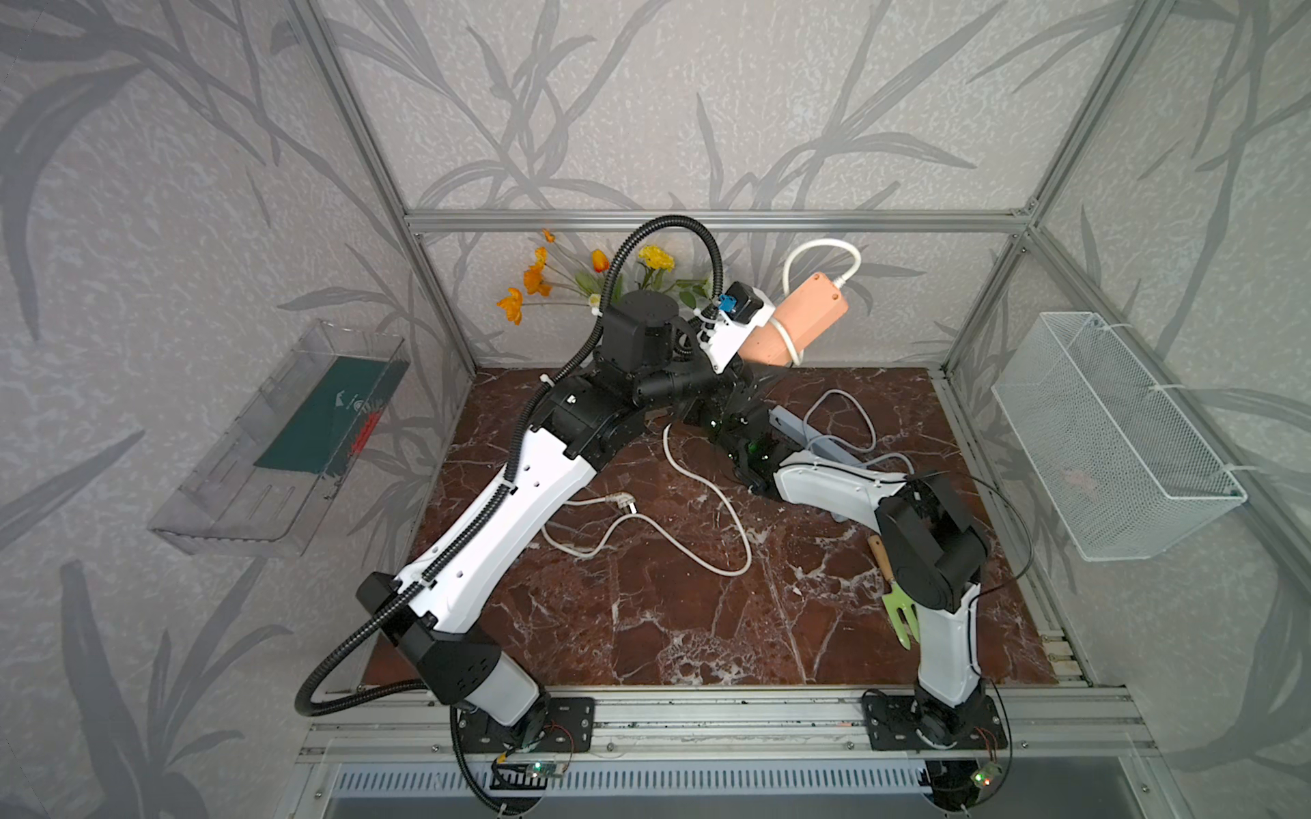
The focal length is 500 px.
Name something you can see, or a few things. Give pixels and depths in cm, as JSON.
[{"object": "white wire mesh basket", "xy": [1133, 484], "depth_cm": 62.6}]
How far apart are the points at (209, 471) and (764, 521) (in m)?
0.819
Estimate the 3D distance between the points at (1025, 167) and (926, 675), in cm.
87.3
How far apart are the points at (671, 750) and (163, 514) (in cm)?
69.4
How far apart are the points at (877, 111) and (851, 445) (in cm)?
61.4
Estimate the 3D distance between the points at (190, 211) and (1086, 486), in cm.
124.5
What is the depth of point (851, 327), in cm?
119.1
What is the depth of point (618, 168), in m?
0.908
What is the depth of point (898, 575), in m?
0.549
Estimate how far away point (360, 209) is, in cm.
86.9
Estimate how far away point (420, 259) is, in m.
1.000
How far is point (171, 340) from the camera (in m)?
0.555
